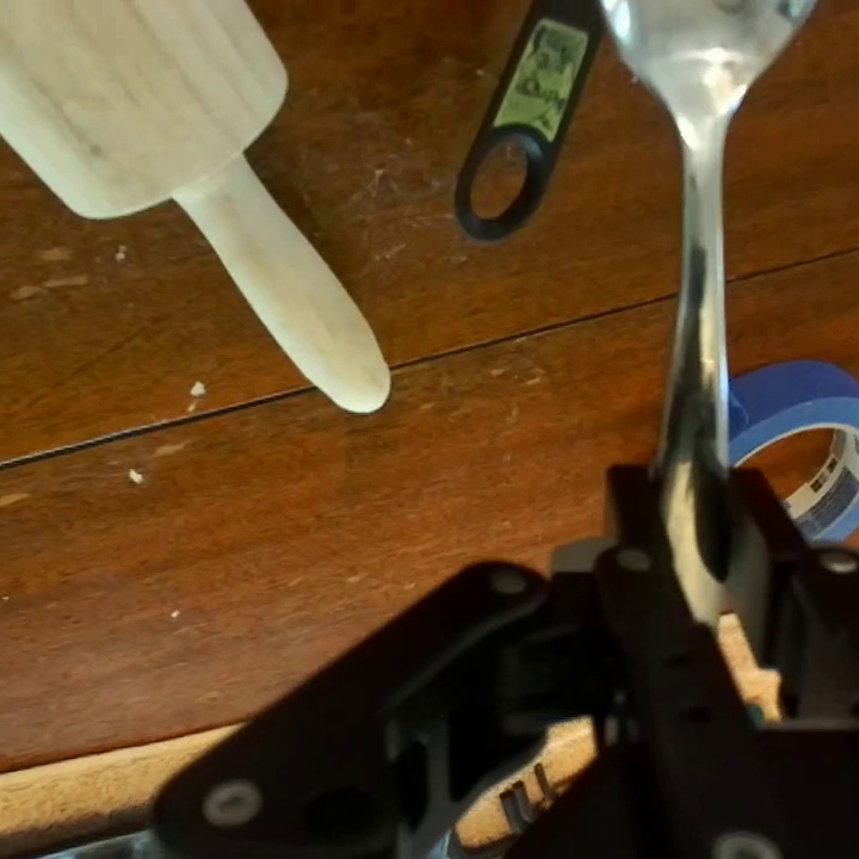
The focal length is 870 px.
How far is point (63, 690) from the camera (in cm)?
34.6
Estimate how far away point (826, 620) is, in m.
0.111
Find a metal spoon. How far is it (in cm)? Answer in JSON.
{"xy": [699, 45], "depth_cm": 15.1}
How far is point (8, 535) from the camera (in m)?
0.292
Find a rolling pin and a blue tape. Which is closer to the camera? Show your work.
Rolling pin: at (127, 87), depth ~ 16.5 cm
Blue tape: at (799, 395), depth ~ 33.8 cm
Comparison: 16.5 < 33.8
Closer: rolling pin
